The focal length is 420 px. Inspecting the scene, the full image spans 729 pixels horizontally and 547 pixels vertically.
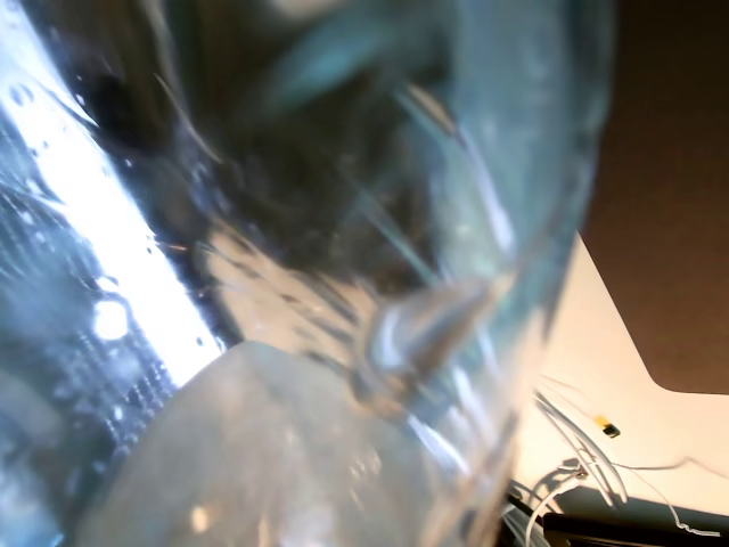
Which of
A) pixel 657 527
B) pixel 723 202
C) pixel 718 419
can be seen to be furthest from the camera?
pixel 657 527

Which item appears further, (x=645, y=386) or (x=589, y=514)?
(x=589, y=514)

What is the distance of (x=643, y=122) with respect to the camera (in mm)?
163

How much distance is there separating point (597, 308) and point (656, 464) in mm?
99

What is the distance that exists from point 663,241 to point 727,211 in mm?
26

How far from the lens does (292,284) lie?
23.3 cm

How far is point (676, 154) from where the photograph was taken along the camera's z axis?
16.0 centimetres

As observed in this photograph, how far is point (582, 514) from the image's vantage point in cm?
30.6

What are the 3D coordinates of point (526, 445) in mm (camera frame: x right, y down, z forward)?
(122, 100, 299)

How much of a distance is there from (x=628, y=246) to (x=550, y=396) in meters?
0.113

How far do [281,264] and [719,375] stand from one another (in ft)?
0.692

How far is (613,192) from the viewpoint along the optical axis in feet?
0.611

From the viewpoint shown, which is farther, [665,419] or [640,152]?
[665,419]

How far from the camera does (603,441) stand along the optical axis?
26.1 cm

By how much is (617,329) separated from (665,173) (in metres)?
0.081

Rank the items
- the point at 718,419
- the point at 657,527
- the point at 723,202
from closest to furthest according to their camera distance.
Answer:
the point at 723,202 < the point at 718,419 < the point at 657,527

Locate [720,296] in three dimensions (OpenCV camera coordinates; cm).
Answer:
(15.0, -0.1, 17.6)

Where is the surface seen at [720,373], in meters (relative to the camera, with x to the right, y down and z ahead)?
(0.163, 0.032, 0.191)

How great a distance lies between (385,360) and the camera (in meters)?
0.236

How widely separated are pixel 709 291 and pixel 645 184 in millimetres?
52

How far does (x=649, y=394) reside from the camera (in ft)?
0.719

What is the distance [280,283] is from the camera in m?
0.232

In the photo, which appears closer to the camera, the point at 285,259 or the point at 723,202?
the point at 723,202
